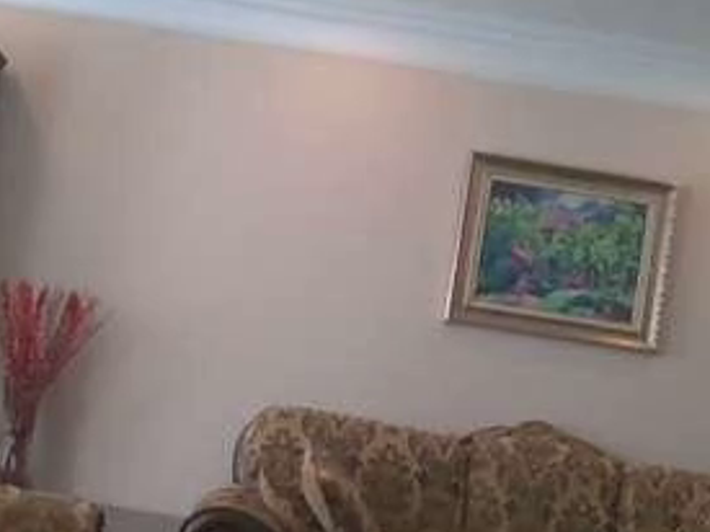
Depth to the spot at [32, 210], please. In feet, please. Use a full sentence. Measured from the camera, the spot at [32, 210] is 12.3 feet away.
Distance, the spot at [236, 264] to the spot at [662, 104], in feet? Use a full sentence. The real-world distance between the spot at [236, 264] and the spot at [662, 104] is approximately 5.6 feet.
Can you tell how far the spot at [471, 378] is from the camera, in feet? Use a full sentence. In camera coordinates, the spot at [471, 378] has a depth of 12.3 feet.
